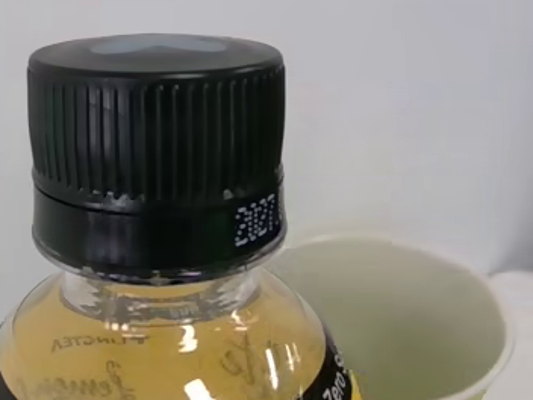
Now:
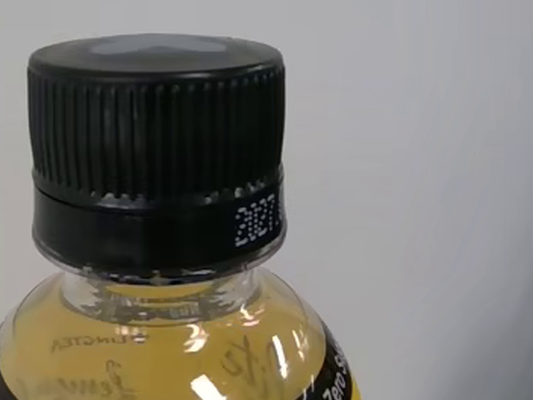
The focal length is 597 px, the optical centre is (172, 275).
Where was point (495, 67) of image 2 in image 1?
out of view
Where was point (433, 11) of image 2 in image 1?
out of view
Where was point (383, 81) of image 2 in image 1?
out of view
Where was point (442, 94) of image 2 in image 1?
out of view
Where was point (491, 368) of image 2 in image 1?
out of view
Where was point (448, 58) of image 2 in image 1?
out of view
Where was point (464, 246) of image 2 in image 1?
out of view
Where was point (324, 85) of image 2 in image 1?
out of view
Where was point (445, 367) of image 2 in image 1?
out of view
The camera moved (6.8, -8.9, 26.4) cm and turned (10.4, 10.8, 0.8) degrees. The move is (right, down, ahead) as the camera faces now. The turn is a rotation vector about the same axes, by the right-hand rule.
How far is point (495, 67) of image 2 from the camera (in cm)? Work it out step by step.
In image 1: out of view, so can't triangulate
Depth by eye ≈ 44.8 cm
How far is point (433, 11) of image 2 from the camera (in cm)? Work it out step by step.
In image 1: out of view, so can't triangulate
Depth by eye ≈ 35.9 cm
